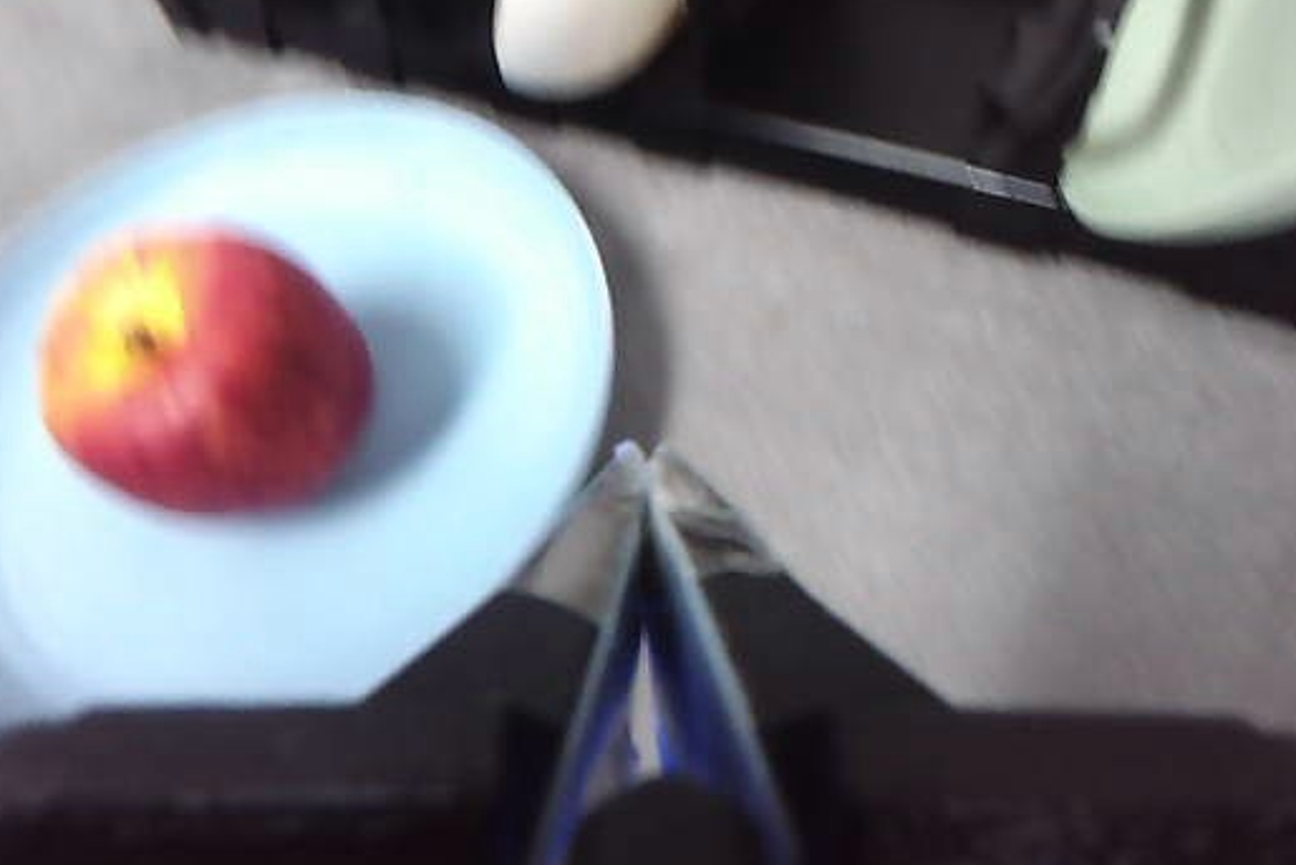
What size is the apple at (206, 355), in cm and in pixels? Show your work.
Physical span ≈ 6.3 cm
Edges: (206, 230), (206, 510)
Apparent span = 510 - 230 = 280 px
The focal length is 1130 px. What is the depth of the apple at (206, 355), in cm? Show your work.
Depth = focal length · physical span / apparent span = 1130 · 6.3 / 280 = 25.4 cm
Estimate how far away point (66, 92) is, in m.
0.421
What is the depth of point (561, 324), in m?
0.304
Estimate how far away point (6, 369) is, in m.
0.328
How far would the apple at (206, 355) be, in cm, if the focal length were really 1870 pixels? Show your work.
Depth = focal length · physical span / apparent span = 1870 · 6.3 / 280 = 42.1 cm
